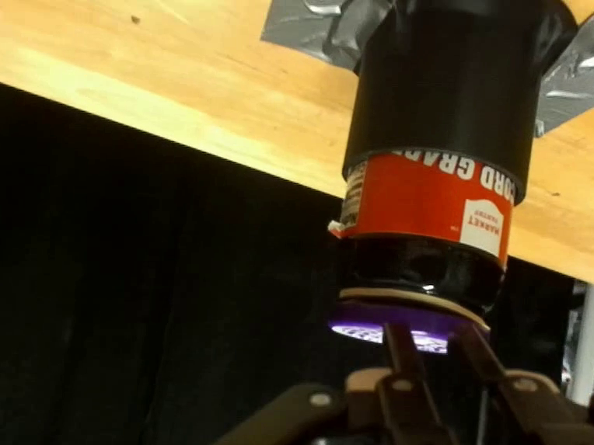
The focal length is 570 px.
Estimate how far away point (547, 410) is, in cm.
11.8
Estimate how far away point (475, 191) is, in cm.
21.1
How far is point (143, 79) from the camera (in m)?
0.349
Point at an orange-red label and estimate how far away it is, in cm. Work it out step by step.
Location: (435, 195)
Opposite edges: (348, 187), (511, 214)
Span in pixels = √((511 − 348)² + (214 − 187)²) = 165 px
Physical span ≈ 6.4 cm
Distance = focal length × physical span / span in pixels = 570 × 6.4 / 165 = 22.1 cm
